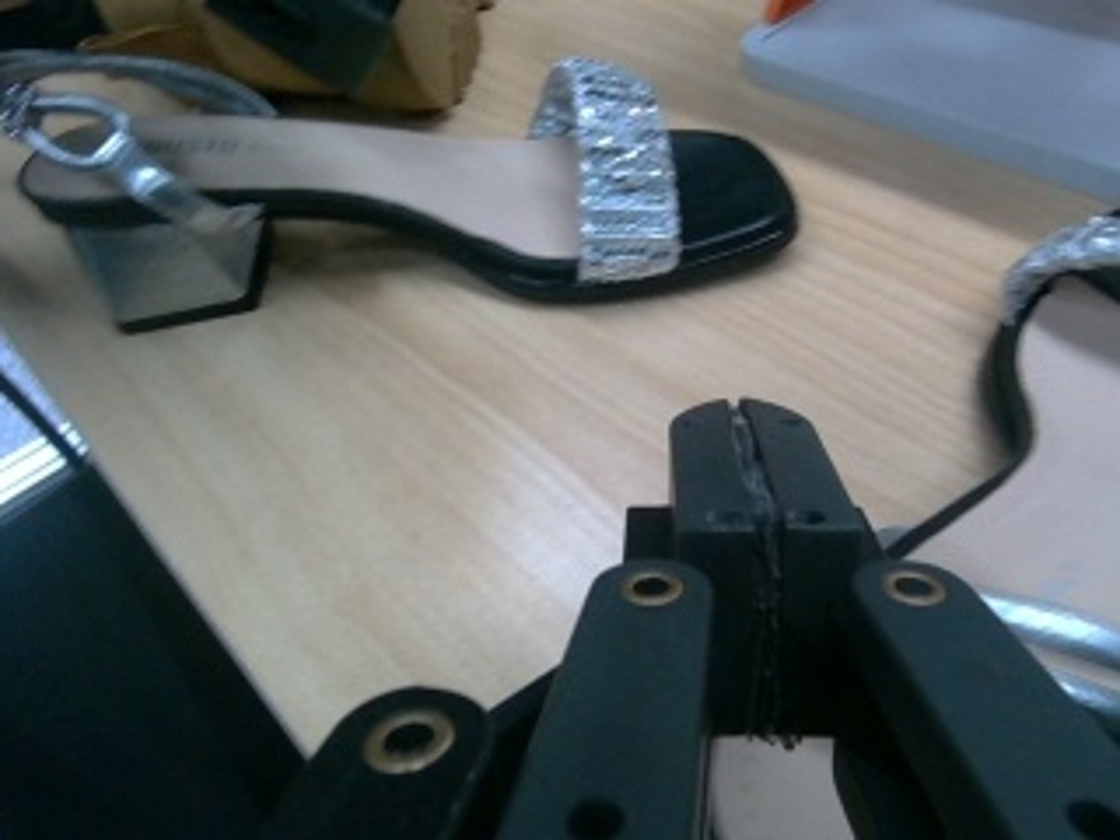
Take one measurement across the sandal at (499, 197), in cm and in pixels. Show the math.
True size ≈ 23.2 cm
Opposite edges: (21, 191), (791, 201)
Apparent size = √((791 − 21)² + (201 − 191)²) = 770 px
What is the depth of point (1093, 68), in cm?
31.4
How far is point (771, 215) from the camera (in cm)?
24.8
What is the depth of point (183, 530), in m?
0.202
